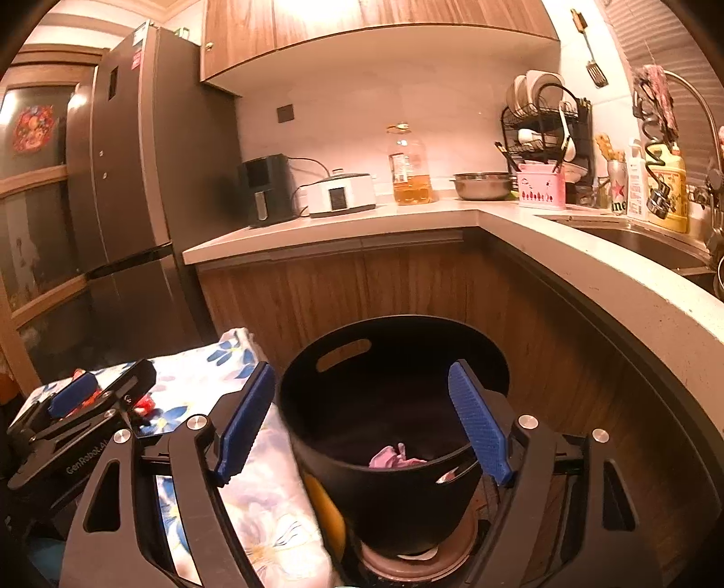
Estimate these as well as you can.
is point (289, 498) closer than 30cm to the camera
yep
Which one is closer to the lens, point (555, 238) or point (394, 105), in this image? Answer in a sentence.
Of point (555, 238) and point (394, 105), the camera is closer to point (555, 238).
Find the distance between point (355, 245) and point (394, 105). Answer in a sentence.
The straight-line distance between point (355, 245) and point (394, 105) is 80.0cm.
